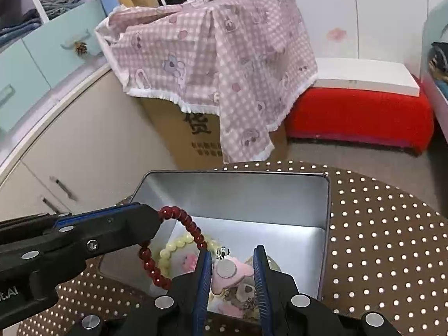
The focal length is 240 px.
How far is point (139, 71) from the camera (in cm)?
70.4
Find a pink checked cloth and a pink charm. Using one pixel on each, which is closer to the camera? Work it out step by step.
Pink checked cloth: at (231, 52), depth ≈ 55.4 cm
Pink charm: at (229, 271), depth ≈ 11.7 cm
Comparison: 11.7 < 55.4
Closer: pink charm
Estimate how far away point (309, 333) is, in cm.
6.2
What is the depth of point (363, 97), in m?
0.883
